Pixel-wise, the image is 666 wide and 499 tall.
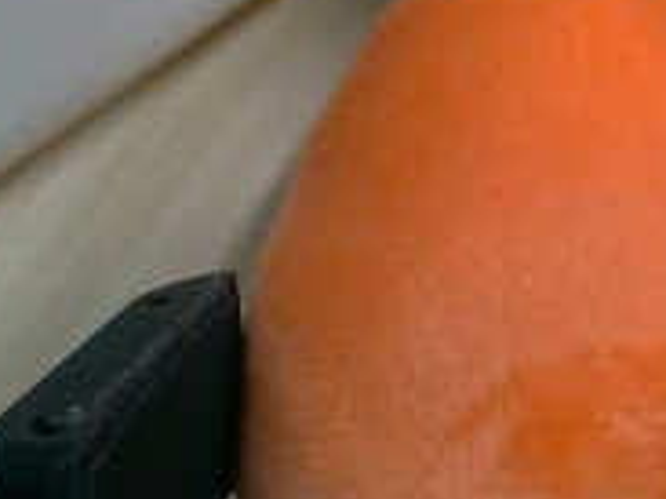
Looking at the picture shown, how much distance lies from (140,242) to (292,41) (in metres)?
0.045

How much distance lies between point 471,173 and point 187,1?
0.241 feet

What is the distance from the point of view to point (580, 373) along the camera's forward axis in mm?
62

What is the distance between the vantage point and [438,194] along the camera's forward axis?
71 mm

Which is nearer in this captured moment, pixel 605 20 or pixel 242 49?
pixel 605 20

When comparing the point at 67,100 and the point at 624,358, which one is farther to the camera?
the point at 67,100

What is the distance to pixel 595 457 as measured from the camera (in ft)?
0.199

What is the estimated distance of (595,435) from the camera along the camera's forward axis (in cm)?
6.1

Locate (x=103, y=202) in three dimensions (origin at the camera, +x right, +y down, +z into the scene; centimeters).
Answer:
(-3.7, -0.8, 14.0)

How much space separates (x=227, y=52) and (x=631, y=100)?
9.2 cm

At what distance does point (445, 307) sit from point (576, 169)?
0.017 metres

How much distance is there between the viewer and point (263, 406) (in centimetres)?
7.9

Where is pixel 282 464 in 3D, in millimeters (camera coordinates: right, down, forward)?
(-4, 20, 74)

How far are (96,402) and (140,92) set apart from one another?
8.9cm

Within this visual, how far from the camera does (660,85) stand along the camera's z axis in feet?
0.238

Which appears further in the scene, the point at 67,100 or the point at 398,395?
the point at 67,100

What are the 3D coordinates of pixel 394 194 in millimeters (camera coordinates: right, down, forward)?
(6, -5, 74)

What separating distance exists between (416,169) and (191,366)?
1.13 inches

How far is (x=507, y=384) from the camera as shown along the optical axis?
64 millimetres

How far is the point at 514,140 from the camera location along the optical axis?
7.1 centimetres

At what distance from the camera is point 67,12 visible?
0.115 metres
